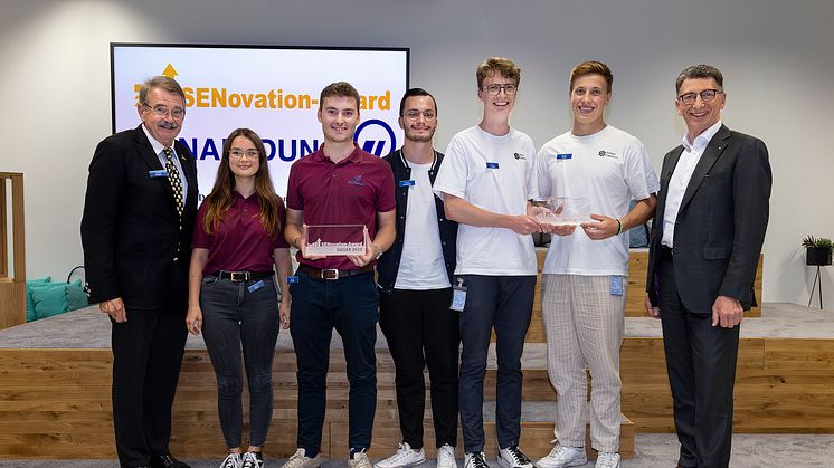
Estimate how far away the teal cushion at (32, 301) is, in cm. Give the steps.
Opposite edges: (37, 278), (38, 319)
True size ≈ 35.1 cm
Apparent size = sqrt((38 - 37)^2 + (319 - 278)^2) = 41 px
Focal length ≈ 670 px
Depth = focal length * true size / apparent size = 670 * 35.1 / 41 = 573.6 cm
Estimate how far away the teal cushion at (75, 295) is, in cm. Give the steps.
Opposite edges: (74, 281), (79, 309)
True size ≈ 25.0 cm
Apparent size = sqrt((79 - 74)^2 + (309 - 281)^2) = 28 px
Depth = focal length * true size / apparent size = 670 * 25.0 / 28 = 598.2 cm
